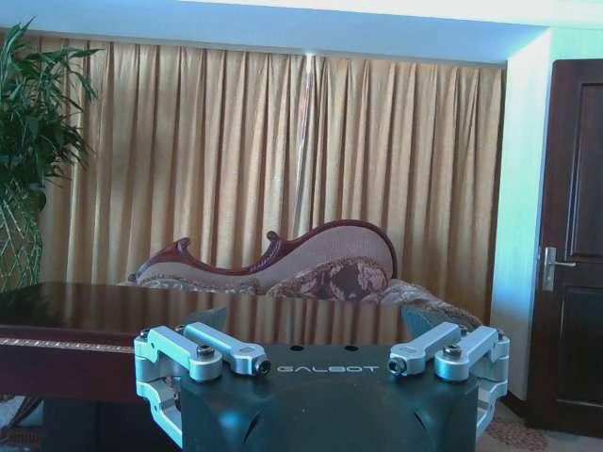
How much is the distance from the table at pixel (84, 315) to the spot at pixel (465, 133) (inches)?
116.3 inches
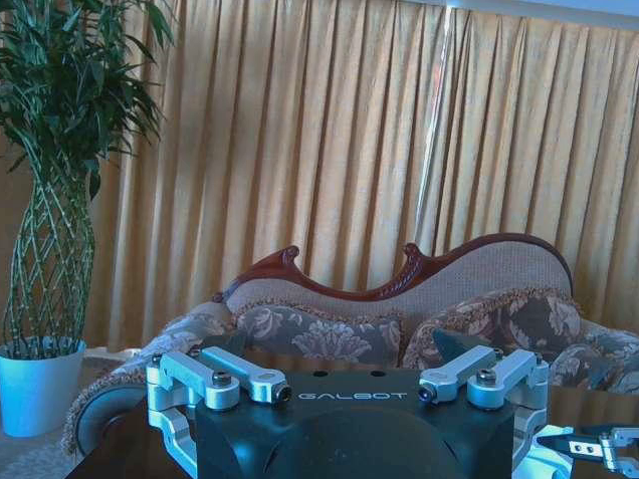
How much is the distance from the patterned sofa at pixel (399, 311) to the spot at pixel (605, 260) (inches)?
63.7 inches
